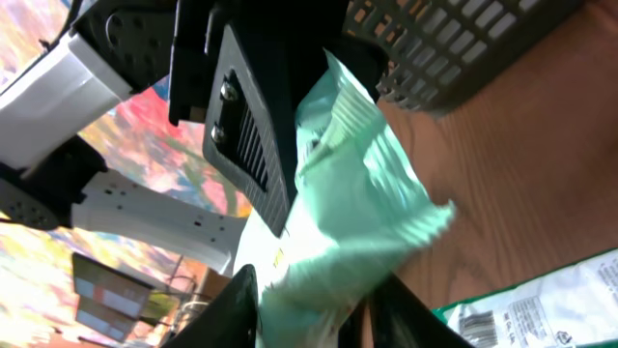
**If an object sitting exactly at the photo's centre swapped places with the package seen at (556, 310), which way would the package seen at (556, 310) move, right or left?**
left

**Suppose you stand behind the camera facing the same way. Which shoulder, left or right, is the barcode seen at (477, 325) closer to?**
right

**A card covers exactly one half of the image, right or left. Which half must it be if the package seen at (556, 310) is hidden?**
right

